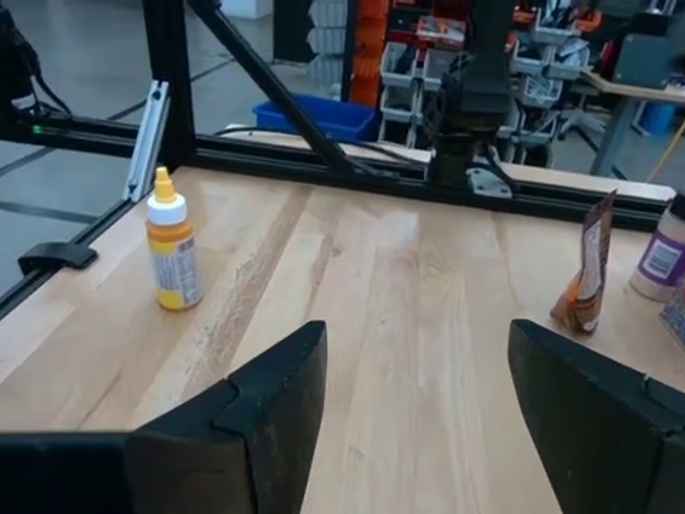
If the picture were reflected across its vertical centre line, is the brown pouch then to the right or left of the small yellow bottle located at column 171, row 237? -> Left
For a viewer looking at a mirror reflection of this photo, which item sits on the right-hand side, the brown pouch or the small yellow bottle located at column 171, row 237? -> The small yellow bottle
